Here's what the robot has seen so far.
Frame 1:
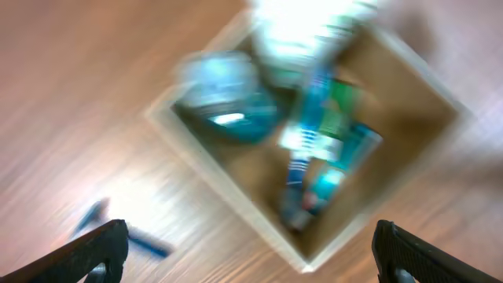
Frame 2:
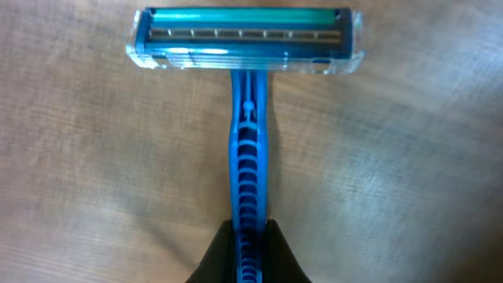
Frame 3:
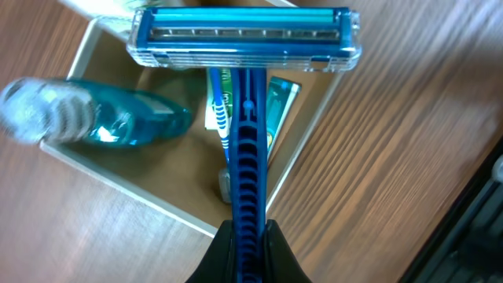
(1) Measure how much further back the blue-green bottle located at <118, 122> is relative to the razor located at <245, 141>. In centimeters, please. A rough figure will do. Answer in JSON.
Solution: {"result_cm": 9}
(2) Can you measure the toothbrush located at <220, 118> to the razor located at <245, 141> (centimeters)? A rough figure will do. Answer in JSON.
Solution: {"result_cm": 19}
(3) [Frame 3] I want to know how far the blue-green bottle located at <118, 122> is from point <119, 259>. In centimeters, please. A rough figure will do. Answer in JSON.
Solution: {"result_cm": 24}
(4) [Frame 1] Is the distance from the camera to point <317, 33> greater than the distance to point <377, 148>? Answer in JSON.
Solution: {"result": false}
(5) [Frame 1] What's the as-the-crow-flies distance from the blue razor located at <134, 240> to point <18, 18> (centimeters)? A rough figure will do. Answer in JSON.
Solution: {"result_cm": 34}
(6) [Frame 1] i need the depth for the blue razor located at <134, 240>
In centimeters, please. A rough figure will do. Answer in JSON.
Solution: {"result_cm": 32}
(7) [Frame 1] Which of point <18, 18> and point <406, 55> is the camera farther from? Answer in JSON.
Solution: {"result": "point <18, 18>"}
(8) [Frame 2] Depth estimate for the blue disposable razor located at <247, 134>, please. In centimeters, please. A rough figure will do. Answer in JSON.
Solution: {"result_cm": 8}
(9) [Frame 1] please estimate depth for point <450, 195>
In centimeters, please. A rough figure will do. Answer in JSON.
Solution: {"result_cm": 29}
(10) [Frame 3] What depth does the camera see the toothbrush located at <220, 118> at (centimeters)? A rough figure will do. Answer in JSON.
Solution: {"result_cm": 26}
